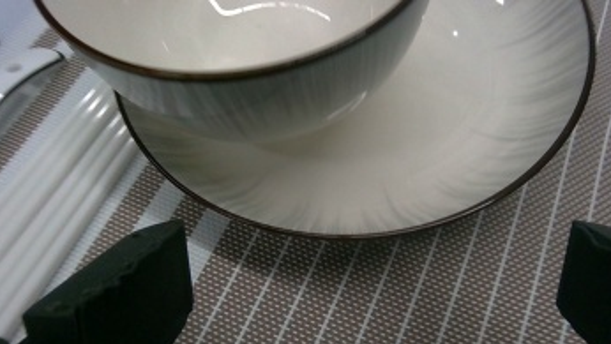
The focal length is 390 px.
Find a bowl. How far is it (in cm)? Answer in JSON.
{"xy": [256, 69], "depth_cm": 8.4}
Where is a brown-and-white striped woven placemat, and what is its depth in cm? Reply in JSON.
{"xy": [405, 329], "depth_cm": 13.3}
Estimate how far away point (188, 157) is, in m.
0.137
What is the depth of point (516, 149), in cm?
13.5
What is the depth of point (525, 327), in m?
0.132
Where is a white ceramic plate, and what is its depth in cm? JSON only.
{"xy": [465, 124], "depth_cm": 15.3}
